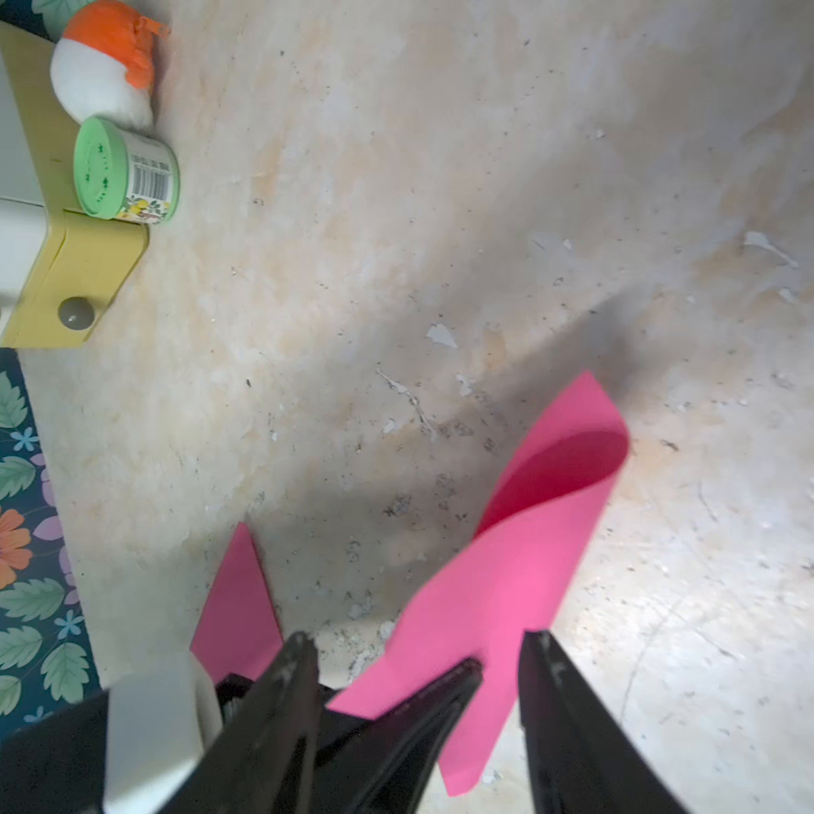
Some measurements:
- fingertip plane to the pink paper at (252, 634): 18.7 centimetres
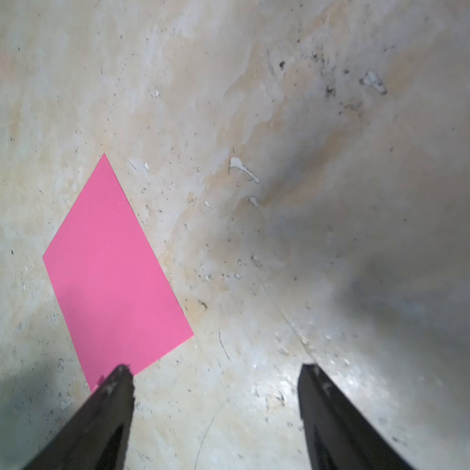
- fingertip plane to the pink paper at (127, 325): 8.7 centimetres
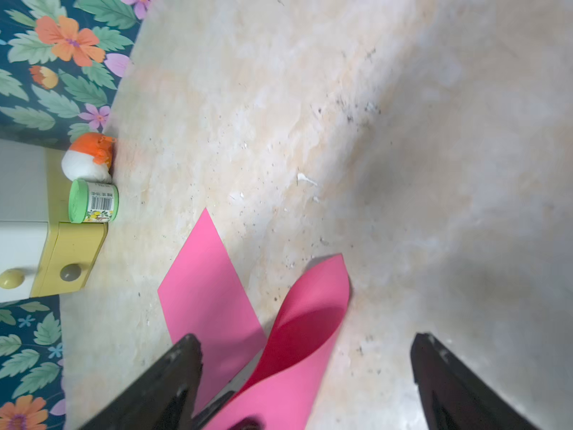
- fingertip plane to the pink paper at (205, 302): 12.0 centimetres
